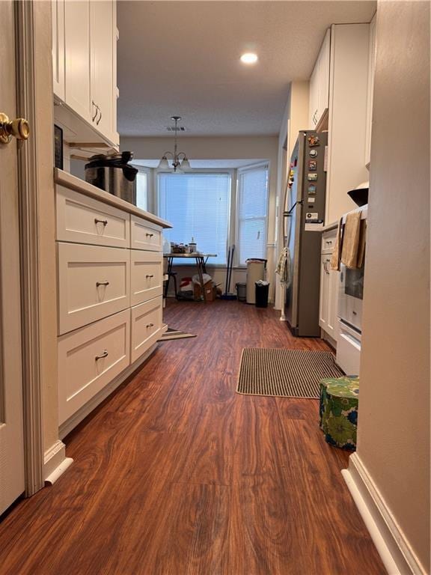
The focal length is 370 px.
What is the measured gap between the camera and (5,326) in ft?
2.70

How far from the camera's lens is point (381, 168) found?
2.85 feet

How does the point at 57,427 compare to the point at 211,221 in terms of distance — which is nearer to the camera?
the point at 57,427

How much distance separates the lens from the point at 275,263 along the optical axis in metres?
5.36

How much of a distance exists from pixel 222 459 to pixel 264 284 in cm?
407

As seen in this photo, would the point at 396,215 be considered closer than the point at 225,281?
Yes

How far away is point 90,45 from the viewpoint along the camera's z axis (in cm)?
193

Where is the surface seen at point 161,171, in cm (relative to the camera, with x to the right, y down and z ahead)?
(-94, -201, 638)

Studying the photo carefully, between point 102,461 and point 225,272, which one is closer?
point 102,461

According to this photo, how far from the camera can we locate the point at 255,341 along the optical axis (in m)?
2.87

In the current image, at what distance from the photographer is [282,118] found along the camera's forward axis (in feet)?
16.0

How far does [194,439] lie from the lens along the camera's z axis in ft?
4.14

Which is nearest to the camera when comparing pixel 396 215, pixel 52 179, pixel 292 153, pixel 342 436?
pixel 396 215

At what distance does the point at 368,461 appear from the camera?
902 mm

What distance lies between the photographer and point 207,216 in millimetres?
6422

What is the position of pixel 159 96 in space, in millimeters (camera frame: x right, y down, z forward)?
(-660, -2255, 4336)

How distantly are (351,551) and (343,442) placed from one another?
0.47m

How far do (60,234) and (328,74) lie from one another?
2.83m

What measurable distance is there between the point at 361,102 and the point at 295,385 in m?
2.34

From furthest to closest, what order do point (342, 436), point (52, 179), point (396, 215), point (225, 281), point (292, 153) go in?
1. point (225, 281)
2. point (292, 153)
3. point (342, 436)
4. point (52, 179)
5. point (396, 215)

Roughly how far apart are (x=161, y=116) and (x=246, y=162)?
1.57 meters

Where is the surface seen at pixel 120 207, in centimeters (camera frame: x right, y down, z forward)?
(-42, -36, 162)

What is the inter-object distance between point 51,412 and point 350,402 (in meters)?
0.92
